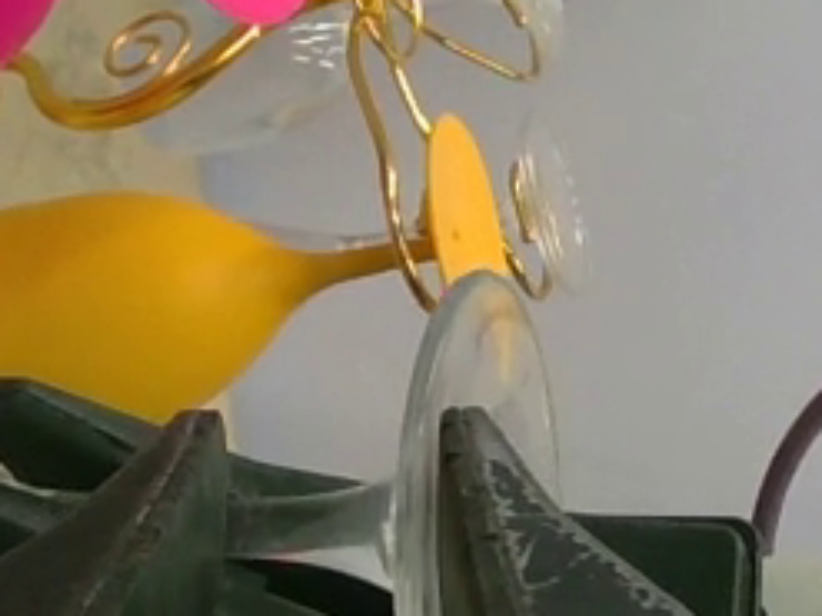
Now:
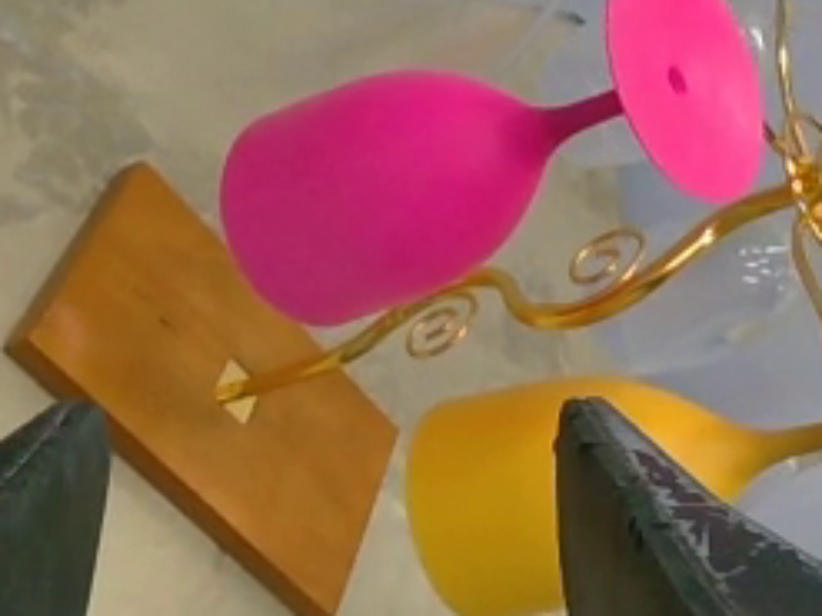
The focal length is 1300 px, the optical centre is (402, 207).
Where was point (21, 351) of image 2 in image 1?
out of view
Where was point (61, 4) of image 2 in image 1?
out of view
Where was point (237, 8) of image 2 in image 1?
out of view
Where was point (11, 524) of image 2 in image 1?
on the gripper
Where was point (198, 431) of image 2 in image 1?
out of view
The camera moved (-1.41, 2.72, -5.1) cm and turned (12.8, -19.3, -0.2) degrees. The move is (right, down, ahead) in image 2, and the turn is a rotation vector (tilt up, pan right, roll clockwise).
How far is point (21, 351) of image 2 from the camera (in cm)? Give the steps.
Match in image 1: out of view, so can't triangulate
Estimated depth ≈ 54.7 cm
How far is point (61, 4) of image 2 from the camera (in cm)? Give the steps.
Match in image 1: out of view, so can't triangulate
Estimated depth ≈ 64.0 cm
